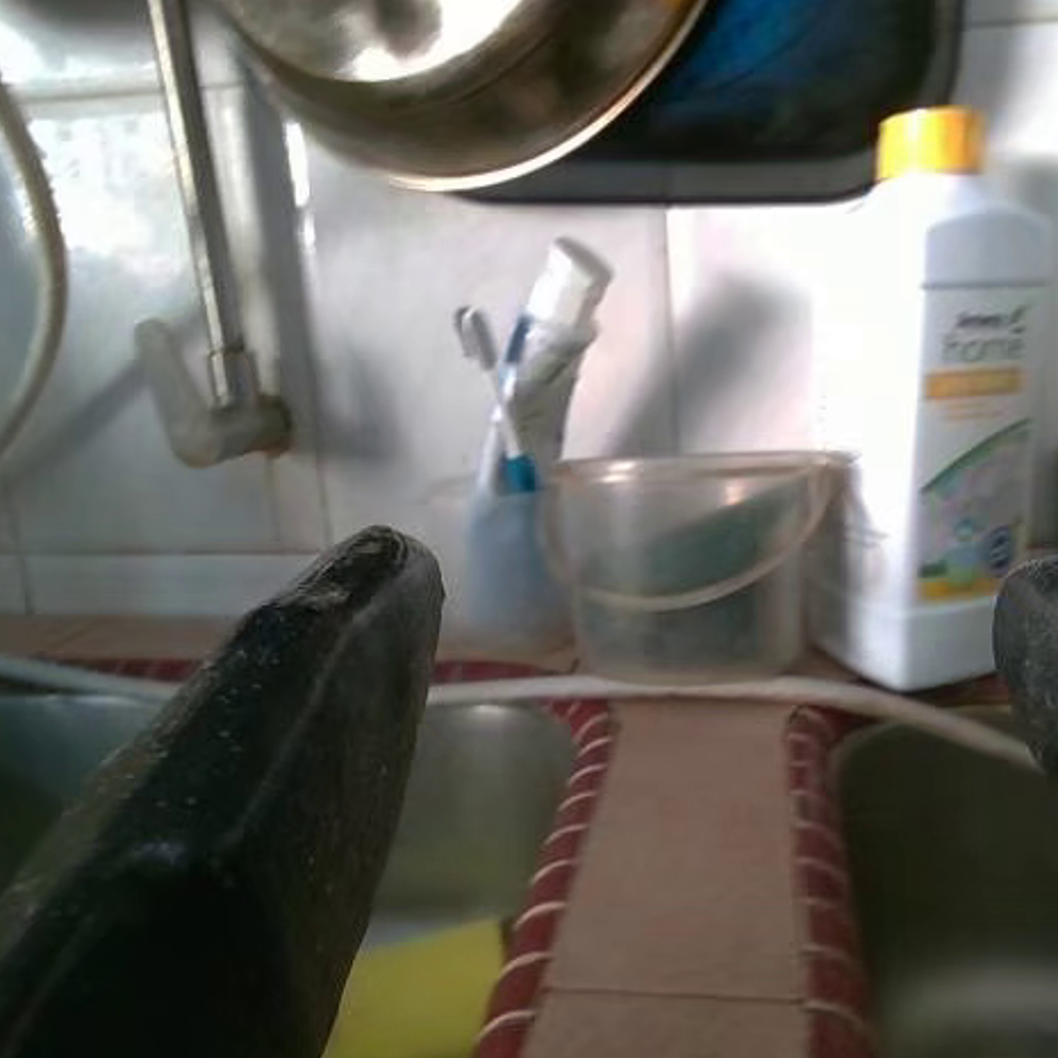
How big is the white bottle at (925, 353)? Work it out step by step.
Physical size ≈ 22.9 cm
Endpoints: (898, 688), (946, 110)
Apparent size = √((946 - 898)² + (688 - 110)²) = 580 px
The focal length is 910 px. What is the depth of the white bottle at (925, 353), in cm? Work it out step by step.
Depth = focal length · physical size / apparent size = 910 · 22.9 / 580 = 35.9 cm
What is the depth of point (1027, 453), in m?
0.38
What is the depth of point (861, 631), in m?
0.39
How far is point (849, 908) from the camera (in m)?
0.26
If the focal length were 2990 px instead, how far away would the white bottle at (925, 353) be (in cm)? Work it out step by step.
Depth = focal length · physical size / apparent size = 2990 · 22.9 / 580 = 118.1 cm
